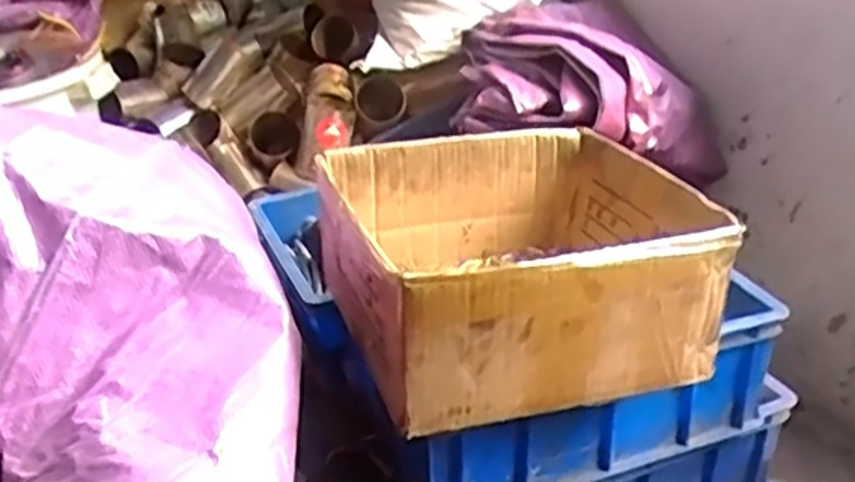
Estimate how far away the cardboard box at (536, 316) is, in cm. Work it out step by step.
Endpoints: (319, 228), (745, 228)
Real size ≈ 39.5 cm
Apparent size = 745 - 319 = 426 px
Focal length ≈ 840 px
Depth = focal length · real size / apparent size = 840 · 39.5 / 426 = 77.9 cm
